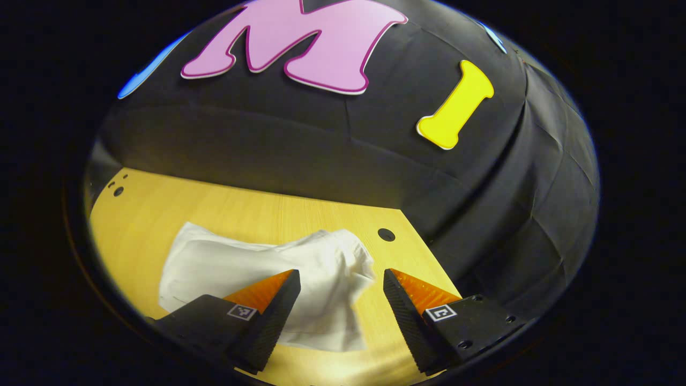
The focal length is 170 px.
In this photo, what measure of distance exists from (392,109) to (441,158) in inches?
8.89

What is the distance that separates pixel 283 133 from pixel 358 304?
0.388 meters

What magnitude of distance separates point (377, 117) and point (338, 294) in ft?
1.219

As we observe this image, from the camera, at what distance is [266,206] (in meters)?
0.403

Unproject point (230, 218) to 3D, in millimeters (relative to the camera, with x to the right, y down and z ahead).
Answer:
(-254, 57, 328)

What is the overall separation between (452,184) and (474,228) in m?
0.266

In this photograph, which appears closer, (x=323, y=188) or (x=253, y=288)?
(x=253, y=288)

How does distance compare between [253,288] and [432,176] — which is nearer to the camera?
[253,288]

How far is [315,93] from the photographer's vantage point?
9.27 inches

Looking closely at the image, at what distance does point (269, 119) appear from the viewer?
25.9 cm

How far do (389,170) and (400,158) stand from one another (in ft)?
0.144

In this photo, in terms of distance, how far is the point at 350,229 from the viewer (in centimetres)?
43.4

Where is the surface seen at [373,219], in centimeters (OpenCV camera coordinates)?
(9.3, 7.7, 50.9)

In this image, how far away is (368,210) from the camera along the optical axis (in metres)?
0.539

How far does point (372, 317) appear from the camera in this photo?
0.774 feet

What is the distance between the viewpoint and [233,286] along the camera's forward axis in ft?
0.610

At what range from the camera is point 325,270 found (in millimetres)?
282

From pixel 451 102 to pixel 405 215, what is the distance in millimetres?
464

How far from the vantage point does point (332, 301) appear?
23.3cm

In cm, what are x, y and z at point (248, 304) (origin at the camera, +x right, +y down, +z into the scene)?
(-5.8, 7.7, 7.5)

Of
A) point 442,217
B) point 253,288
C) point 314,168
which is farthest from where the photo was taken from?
point 442,217

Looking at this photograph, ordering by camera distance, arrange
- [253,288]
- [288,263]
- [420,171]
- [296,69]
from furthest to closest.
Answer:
[420,171]
[288,263]
[296,69]
[253,288]

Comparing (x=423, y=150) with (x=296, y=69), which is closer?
(x=296, y=69)
